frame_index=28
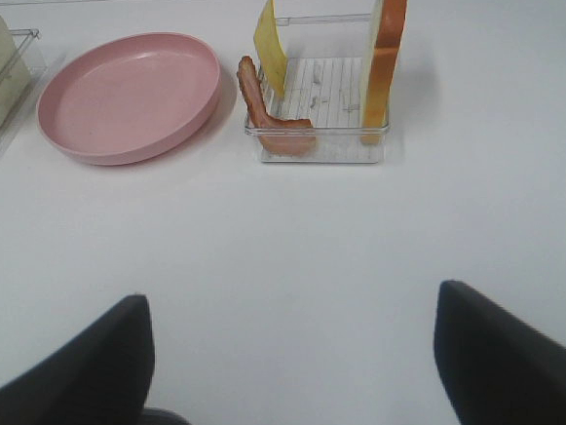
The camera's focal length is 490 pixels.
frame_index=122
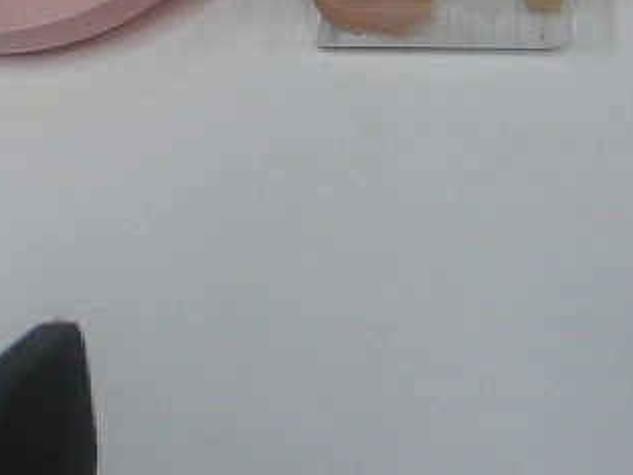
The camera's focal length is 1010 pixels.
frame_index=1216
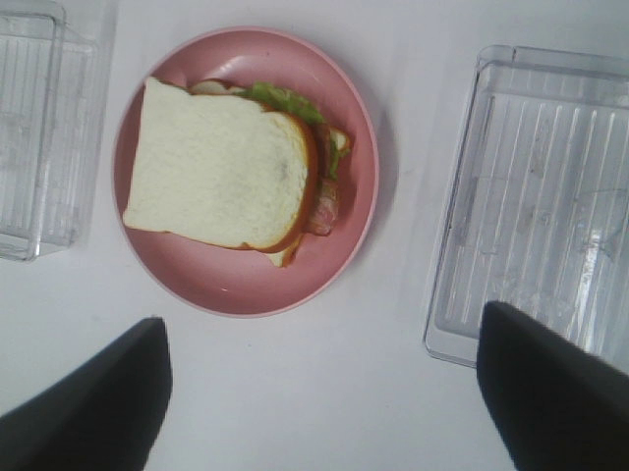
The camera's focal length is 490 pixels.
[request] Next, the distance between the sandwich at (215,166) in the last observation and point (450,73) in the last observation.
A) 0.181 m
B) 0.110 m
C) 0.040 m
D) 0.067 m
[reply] A)
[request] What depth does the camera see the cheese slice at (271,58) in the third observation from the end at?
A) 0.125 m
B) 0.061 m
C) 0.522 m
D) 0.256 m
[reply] C)
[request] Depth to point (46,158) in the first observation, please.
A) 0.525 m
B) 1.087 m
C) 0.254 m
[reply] A)
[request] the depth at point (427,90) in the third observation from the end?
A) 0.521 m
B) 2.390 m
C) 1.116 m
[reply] A)
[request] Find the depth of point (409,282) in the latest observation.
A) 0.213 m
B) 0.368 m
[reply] B)
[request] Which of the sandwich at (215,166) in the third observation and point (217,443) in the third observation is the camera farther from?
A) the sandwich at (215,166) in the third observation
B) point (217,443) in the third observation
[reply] B)
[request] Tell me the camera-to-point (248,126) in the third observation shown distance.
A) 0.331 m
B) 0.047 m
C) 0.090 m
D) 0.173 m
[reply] A)
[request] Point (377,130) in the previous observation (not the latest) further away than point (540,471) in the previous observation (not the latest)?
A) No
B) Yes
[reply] B)
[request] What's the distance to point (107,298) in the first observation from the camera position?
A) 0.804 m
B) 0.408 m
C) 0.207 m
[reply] B)
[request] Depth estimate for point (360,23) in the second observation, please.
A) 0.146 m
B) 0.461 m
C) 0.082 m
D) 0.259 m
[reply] B)
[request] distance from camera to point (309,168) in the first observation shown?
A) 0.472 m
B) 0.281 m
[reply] A)
